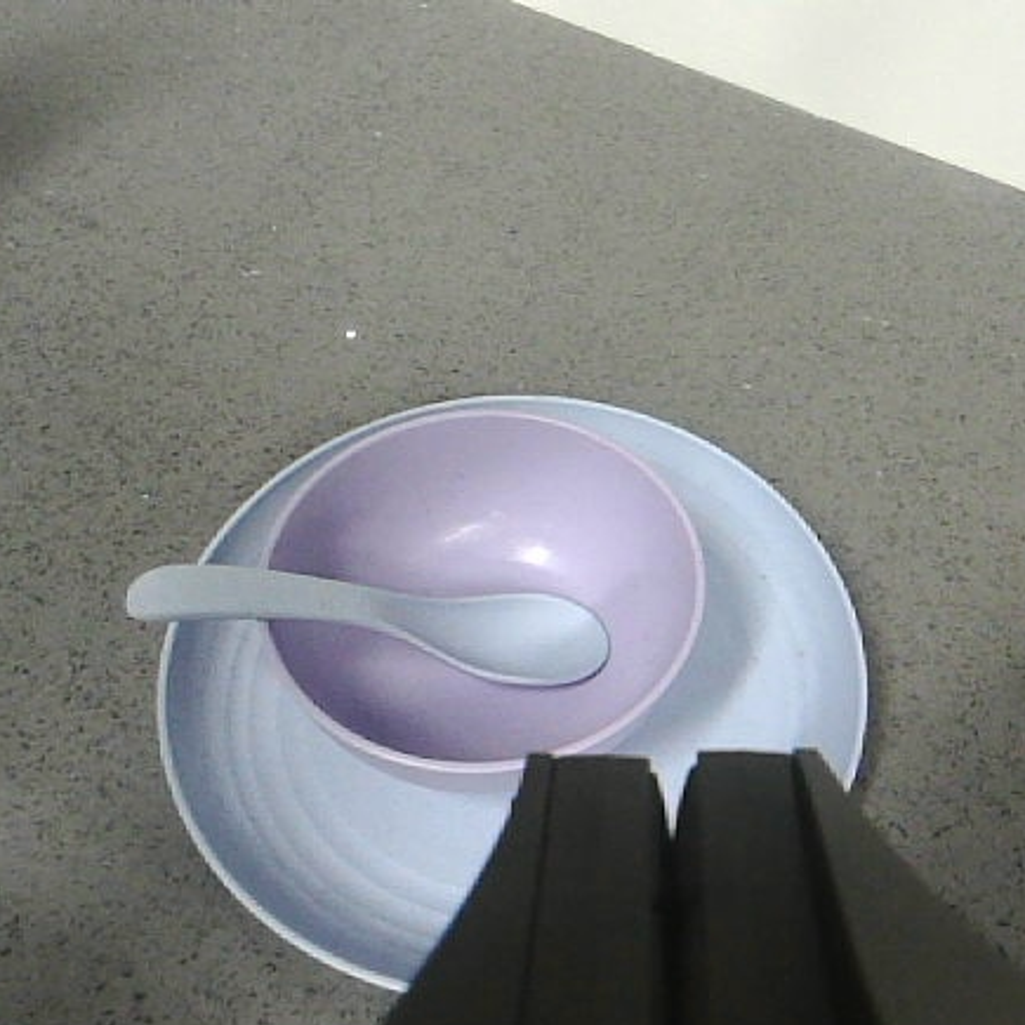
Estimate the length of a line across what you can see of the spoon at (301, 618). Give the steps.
Actual span ≈ 15.1 cm
Edges: (125, 602), (606, 646)
Span in pixels = √((606 − 125)² + (646 − 602)²) = 483 px
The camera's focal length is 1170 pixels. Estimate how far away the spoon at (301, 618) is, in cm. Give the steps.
Distance from the camera = focal length × actual span ÷ span in pixels = 1170 × 15.1 ÷ 483 = 36.6 cm
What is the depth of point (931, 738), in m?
0.404
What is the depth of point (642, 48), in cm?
67.1
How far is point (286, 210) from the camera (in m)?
0.546
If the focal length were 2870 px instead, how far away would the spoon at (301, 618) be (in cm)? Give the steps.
Distance from the camera = focal length × actual span ÷ span in pixels = 2870 × 15.1 ÷ 483 = 89.7 cm
